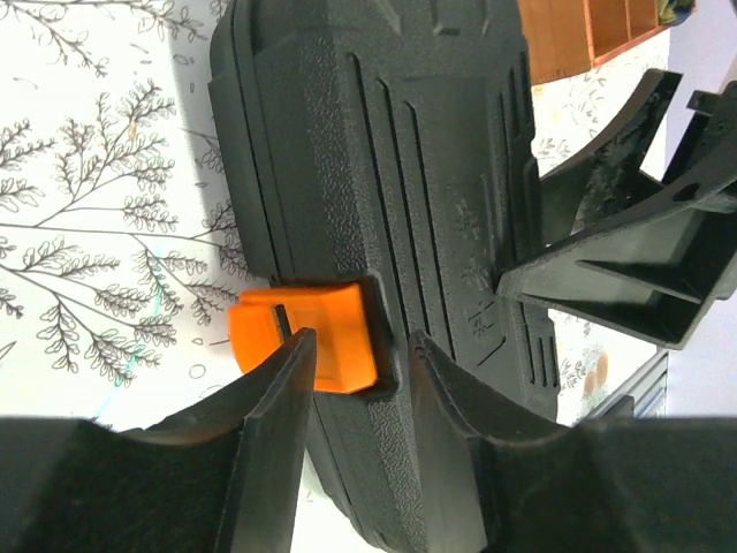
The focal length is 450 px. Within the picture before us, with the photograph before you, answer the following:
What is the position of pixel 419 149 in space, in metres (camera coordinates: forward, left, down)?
(0.161, -0.018, -0.048)

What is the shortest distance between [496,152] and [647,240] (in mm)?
73

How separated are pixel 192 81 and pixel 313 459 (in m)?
0.162

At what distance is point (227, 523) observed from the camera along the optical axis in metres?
0.064

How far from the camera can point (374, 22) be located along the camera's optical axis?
0.142 meters

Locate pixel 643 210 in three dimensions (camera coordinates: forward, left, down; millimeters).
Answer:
(179, -110, -29)

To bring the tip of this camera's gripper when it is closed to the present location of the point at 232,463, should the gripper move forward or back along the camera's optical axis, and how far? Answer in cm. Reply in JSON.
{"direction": "back", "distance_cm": 8.9}

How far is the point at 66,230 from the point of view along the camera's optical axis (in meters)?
0.140

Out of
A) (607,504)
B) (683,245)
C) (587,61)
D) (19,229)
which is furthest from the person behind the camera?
(587,61)

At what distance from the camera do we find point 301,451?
4.63 inches

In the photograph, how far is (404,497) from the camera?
0.167 meters

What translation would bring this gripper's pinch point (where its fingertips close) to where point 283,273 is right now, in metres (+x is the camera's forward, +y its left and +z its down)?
(0.014, 0.028, -0.022)

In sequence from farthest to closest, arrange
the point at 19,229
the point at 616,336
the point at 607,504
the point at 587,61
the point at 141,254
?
the point at 616,336
the point at 587,61
the point at 141,254
the point at 19,229
the point at 607,504

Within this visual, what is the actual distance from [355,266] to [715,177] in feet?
0.446

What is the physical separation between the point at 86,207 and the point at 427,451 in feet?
0.423

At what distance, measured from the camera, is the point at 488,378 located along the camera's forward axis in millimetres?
203

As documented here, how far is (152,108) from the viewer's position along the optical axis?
0.155 meters

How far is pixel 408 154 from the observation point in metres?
0.156

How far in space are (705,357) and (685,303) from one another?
2.131 ft

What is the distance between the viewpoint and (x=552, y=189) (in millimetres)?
252

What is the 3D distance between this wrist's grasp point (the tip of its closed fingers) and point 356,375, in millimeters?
12

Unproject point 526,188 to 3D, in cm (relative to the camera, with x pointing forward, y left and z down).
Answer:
(21.8, -7.6, -4.6)

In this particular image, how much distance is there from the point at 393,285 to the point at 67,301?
10.6cm

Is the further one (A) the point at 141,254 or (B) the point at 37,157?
(A) the point at 141,254

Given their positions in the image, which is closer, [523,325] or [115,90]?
[115,90]

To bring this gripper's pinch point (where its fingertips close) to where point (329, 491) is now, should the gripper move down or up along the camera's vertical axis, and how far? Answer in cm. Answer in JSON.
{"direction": "down", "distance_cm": 7.5}
